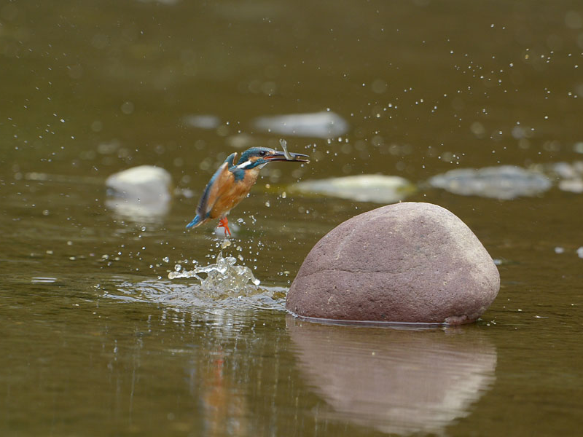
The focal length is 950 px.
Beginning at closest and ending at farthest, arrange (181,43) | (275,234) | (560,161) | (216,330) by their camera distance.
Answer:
(216,330) < (275,234) < (560,161) < (181,43)

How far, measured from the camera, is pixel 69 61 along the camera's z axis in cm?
1930

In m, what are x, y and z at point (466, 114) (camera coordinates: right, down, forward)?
(3.20, -1.90, 17.42)

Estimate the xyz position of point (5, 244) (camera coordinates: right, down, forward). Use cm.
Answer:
(-251, 23, 835)

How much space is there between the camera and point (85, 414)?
13.7 ft

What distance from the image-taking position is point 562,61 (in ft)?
70.6

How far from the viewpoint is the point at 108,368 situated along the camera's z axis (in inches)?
194

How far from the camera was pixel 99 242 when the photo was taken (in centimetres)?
870

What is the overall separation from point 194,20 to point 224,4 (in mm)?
1491

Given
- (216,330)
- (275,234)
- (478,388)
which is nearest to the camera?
(478,388)

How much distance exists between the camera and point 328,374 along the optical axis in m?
5.06

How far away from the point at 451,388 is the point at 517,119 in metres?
12.8

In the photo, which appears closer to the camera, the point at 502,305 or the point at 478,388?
the point at 478,388

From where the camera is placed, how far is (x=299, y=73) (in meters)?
19.7

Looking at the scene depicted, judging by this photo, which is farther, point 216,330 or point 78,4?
point 78,4

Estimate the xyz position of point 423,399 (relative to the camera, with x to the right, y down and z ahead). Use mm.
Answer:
(646, 889, 4678)

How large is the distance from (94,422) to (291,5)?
2080 cm

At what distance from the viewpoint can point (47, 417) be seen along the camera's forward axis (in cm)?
410

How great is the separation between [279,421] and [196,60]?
653 inches

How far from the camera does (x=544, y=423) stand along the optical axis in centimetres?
431

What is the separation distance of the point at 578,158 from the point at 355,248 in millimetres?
9287

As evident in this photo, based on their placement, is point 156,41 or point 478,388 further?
point 156,41

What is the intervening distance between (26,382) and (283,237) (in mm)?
4809
